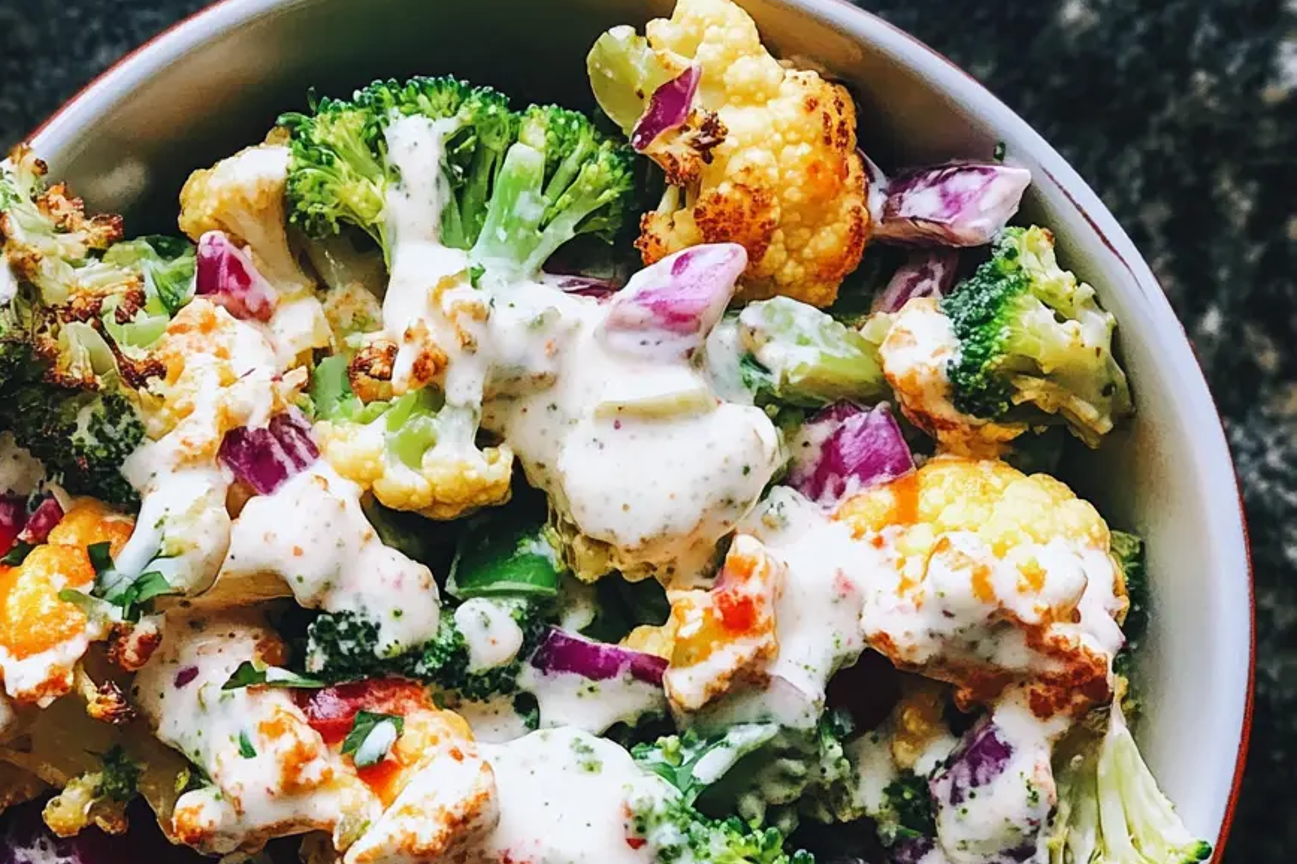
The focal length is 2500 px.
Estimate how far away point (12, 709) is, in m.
0.31
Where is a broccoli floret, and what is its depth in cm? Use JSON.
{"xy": [47, 317], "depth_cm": 30.7}
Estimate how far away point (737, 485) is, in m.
0.31
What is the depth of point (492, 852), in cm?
30.5
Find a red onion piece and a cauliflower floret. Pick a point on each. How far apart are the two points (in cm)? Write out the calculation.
Red onion piece: at (951, 202), depth ≈ 32.5 cm
Cauliflower floret: at (762, 159), depth ≈ 31.9 cm
Difference across the image ≈ 2.6 cm
Depth difference = 32.5 - 31.9 = 0.6 cm
Straight-line distance = √(difference across the image² + depth difference²) = √(2.6² + 0.6²) = 2.7 cm
